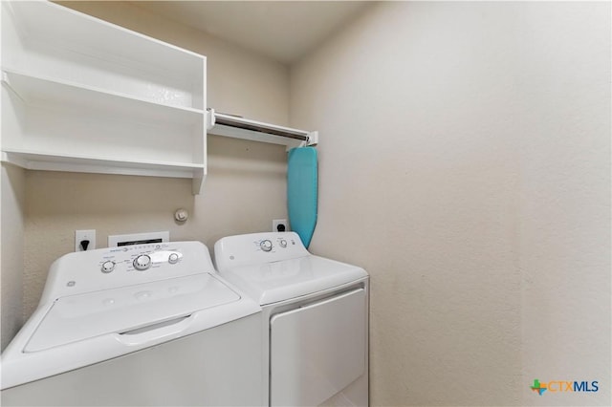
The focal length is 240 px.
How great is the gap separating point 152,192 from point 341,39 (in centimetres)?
154

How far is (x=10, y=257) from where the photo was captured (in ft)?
3.12

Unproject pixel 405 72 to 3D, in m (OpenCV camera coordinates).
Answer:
(0.50, -0.66, 1.23)

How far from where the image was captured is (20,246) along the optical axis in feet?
3.54

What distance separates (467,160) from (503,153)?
0.40 ft

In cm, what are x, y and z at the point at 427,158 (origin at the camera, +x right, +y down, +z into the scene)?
(57, -21, 114)

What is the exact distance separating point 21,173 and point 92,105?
428 mm

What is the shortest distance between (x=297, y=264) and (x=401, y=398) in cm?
85

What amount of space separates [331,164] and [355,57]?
0.67 meters

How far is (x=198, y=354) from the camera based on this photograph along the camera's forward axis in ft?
2.57

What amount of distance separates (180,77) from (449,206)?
65.4 inches

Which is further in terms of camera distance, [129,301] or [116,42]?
[116,42]

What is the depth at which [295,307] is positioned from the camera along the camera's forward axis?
42.3 inches

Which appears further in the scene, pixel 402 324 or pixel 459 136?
pixel 402 324

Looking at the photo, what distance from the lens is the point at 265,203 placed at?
6.23 feet

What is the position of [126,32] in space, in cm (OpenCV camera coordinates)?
(-85, -81, 116)

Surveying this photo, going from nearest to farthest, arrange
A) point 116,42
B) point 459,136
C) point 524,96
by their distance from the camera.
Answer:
point 524,96
point 459,136
point 116,42

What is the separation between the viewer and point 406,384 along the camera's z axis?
121cm

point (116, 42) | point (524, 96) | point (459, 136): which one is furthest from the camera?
point (116, 42)

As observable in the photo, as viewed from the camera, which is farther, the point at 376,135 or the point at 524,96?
the point at 376,135

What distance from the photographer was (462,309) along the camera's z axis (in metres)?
1.02

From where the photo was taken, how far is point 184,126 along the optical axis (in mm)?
1516

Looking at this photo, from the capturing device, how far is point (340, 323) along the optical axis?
1210 mm
